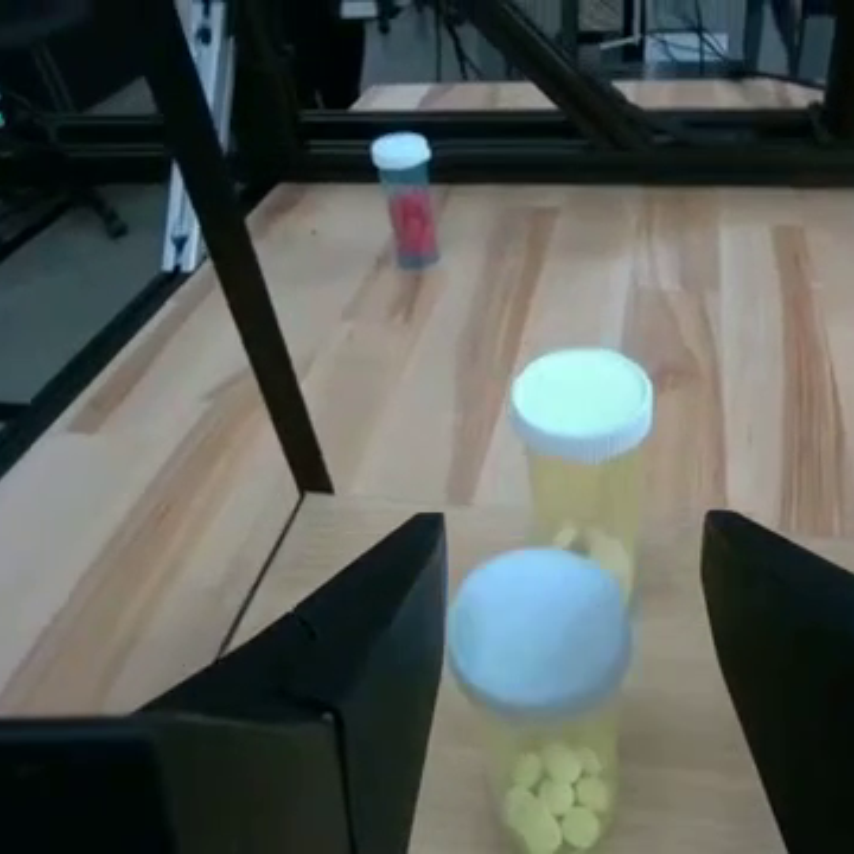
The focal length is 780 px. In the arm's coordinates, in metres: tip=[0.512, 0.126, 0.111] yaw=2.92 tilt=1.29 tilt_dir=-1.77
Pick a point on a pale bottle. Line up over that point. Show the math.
Pale bottle: pixel (542, 693)
Where the gripper would land: (591, 581)
Error right in the image ≈ -0.007 m
Error up in the image ≈ -0.018 m
Image right, in the arm's axes = (cos(yaw), sin(yaw)) = (cos(2.92), sin(2.92)) = (-0.976, 0.220)
Image up, in the arm's axes = (-sin(yaw), cos(yaw)) = (-0.220, -0.976)
Move = error right × image right + error up × image up = -0.007 × (-0.976, 0.220) + (-0.018) × (-0.220, -0.976) = (0.011, 0.016) m
New position = tip + move = (0.512, 0.126) + (0.011, 0.016) = (0.523, 0.142) m
Length of the move = √(0.011² + 0.016²) = 0.019 m
Lined up before moving (within 0.02 m)? 0.019 < 0.02, so yes
